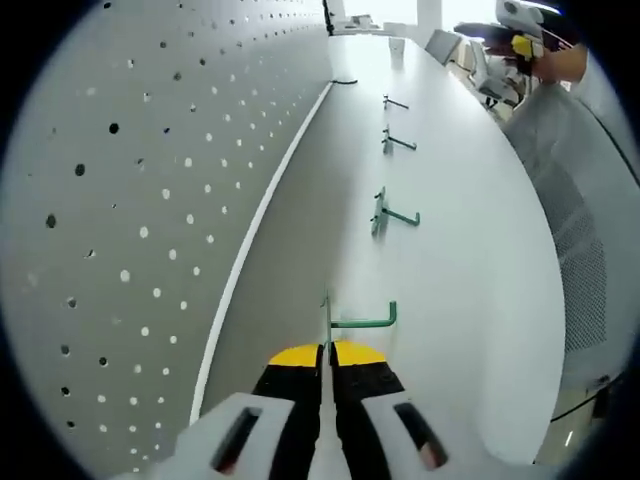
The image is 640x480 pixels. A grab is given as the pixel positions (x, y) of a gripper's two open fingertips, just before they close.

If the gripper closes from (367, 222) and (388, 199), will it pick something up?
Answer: No

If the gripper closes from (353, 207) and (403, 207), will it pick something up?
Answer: Yes

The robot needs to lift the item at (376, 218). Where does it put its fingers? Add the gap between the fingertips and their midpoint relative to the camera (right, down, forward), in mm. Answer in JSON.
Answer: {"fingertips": [[361, 204], [393, 210]], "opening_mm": 31, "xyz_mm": [50, -34, 189]}

